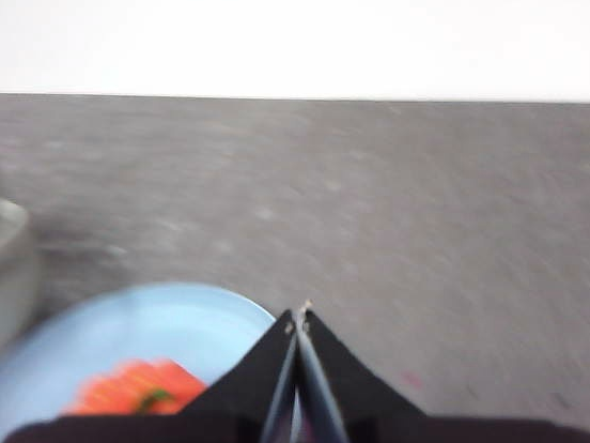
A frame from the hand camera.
> I'm trying to figure out if point [313, 212] or point [170, 92] is closer to the camera. Which?
point [313, 212]
> Which has the larger depth value, point [6, 375] or point [207, 122]?
point [207, 122]
> how much further back is point [19, 45] compared to point [310, 195]
In inches, please. Leave out the unit.
12.6
> How much distance separates the camera from point [73, 94] (inches)? Leave out the unit.
33.8
> From point [207, 122], how far is point [73, 94] (inches)? Leave out the unit.
12.1
> How far is point [6, 375] away from point [310, 195] (inches)? Leave out the unit.
12.5
> What is the true 3D distance from point [19, 45] to point [170, 92] (inches)? Leave out the unit.
10.8
